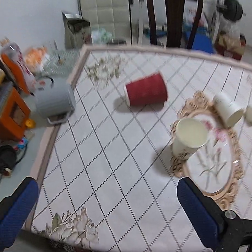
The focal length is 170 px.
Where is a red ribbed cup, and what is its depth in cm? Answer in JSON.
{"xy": [146, 93], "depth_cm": 42.3}
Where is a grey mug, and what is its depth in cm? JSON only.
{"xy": [56, 101], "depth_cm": 43.5}
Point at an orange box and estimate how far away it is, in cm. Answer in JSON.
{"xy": [9, 115], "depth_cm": 40.2}
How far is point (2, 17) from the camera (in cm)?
46.0
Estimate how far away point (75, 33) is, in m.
0.954
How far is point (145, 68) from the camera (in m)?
0.562
